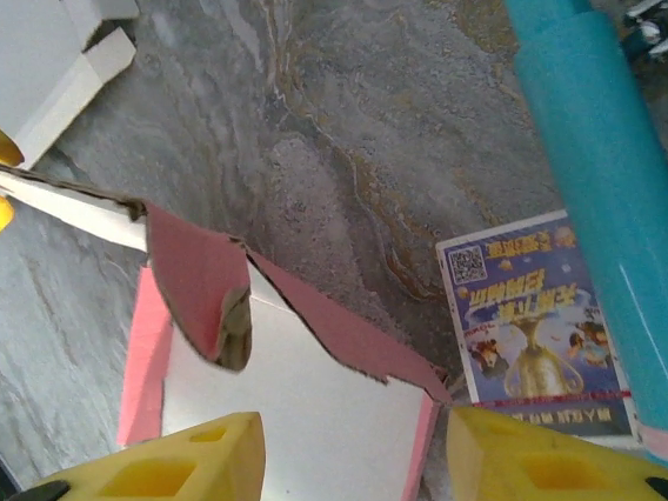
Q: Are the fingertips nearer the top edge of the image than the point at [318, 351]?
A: No.
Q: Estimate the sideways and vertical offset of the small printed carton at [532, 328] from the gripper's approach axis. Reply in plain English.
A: Move the gripper 7.0 centimeters to the right and 2.9 centimeters down.
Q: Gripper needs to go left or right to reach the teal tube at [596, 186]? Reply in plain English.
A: Confirmed: right.
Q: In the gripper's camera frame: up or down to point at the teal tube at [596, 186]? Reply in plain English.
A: In the picture, up.
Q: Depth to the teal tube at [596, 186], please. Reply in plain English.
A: 14.3 centimeters.
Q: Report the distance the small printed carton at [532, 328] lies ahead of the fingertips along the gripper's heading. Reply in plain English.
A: About 8.0 centimeters, forward only.
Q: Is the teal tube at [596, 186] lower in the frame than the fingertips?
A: No.
